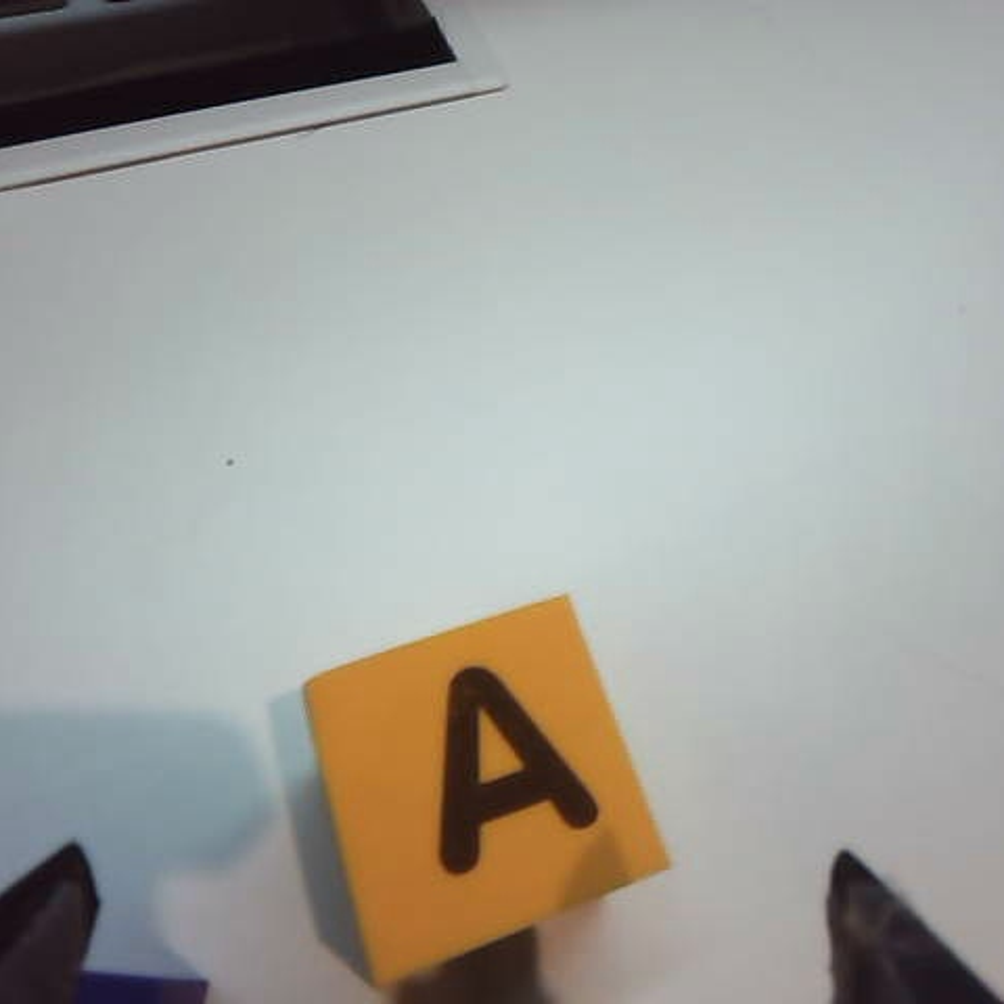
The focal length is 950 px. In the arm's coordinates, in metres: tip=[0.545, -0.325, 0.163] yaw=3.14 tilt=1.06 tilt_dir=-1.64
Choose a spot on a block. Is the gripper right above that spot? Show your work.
Block: pixel (484, 785)
Where the gripper would land: (436, 953)
Gap right in the picture: about 0.006 m
Gap up in the picture: about 0.024 m
Picture right, in the arm's axes = (cos(yaw), sin(yaw)) = (cos(3.14), sin(3.14)) = (-1.000, 0.002)
Picture up, in the arm's axes = (-sin(yaw), cos(yaw)) = (-0.002, -1.000)
Move = gap right * picture right + gap up * picture up = 0.006 * (-1.000, 0.002) + 0.024 * (-0.002, -1.000) = (-0.006, -0.024) m
Goal = tip + move = (0.545, -0.325) + (-0.006, -0.024) = (0.539, -0.349) m
Length of the move = sqrt((-0.006)^2 + (-0.024)^2) = 0.025 m
Lined up (within 0.02 m)? 0.025 >= 0.02, so no
